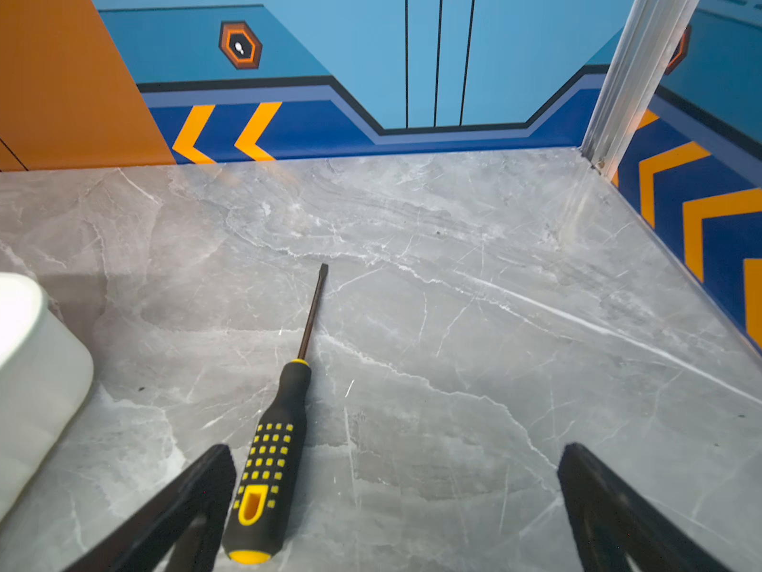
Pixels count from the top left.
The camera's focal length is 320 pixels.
TCP to the screwdriver at (258, 519) along tool axis: 2.3 cm
hand-cam up/down offset from the gripper's centerline to the screwdriver at (258, 519): Down 6.9 cm
the screwdriver at (258, 519) left-right relation to gripper: Left
